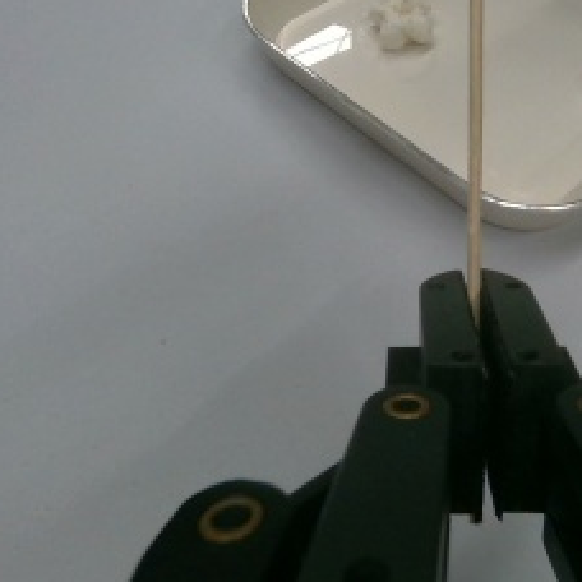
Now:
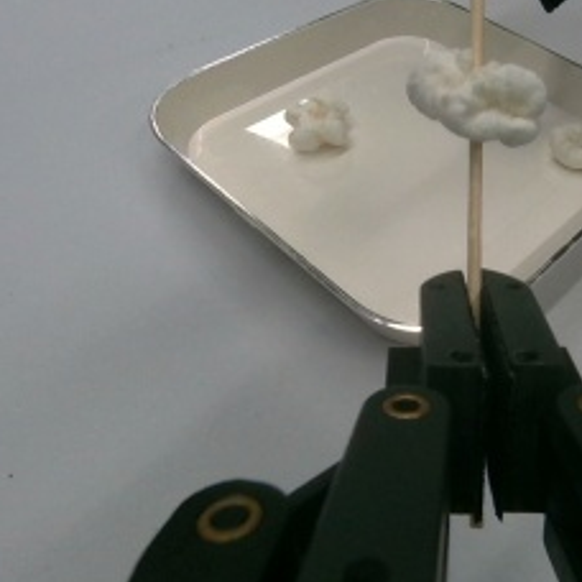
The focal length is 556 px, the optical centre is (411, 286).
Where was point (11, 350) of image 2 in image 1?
[144, 232]
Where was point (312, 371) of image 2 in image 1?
[417, 252]
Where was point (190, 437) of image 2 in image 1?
[314, 307]
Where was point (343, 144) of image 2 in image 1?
[427, 42]
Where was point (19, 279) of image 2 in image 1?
[139, 169]
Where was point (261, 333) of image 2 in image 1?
[367, 218]
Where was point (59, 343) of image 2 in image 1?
[186, 225]
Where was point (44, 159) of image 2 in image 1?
[142, 57]
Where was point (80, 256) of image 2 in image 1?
[191, 148]
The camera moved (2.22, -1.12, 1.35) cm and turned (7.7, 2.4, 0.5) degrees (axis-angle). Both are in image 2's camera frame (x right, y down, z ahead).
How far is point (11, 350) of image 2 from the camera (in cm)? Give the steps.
Same point in image 1: (144, 232)
Lens distortion: small
With the camera's turn undone = (144, 232) rotated by (-7.7, -2.4, -0.5) degrees = (116, 309)
Shift in x = 116 − 11 = 105 px
Pixels from centre = 116 − 411 = -295 px
Depth = (focal length × move right − pixels from centre × move ahead) ÷ shift = (556 × 2.22 − (-295) × 1.35) ÷ 105 = (1234.32 − (-398.25)) ÷ 105 = 1632.57 ÷ 105 = 15.5 cm
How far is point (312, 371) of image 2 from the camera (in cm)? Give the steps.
Same point in image 1: (417, 252)
Lens distortion: small
With the camera's turn undone = (417, 252) rotated by (-7.7, -2.4, -0.5) degrees = (394, 327)
Shift in x = 394 − 312 = 82 px
Pixels from centre = 394 − 411 = -17 px
Depth = (focal length × move right − pixels from centre × move ahead) ÷ shift = (556 × 2.22 − (-17) × 1.35) ÷ 82 = (1234.32 − (-22.95)) ÷ 82 = 1257.27 ÷ 82 = 15.3 cm
